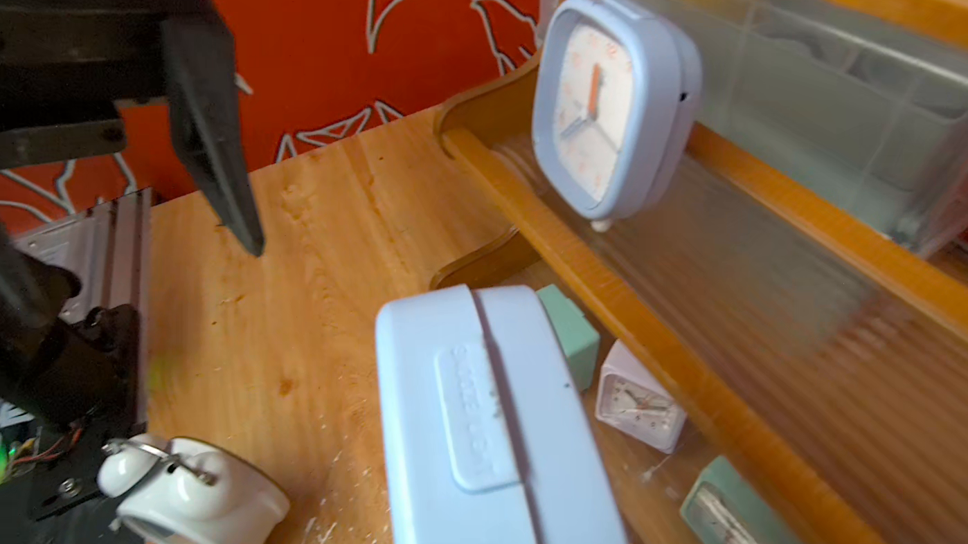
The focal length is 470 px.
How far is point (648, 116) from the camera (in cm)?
20.8
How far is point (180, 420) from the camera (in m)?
0.402
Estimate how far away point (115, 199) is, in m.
0.605
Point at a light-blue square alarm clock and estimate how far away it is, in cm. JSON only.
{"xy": [503, 499], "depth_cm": 7.7}
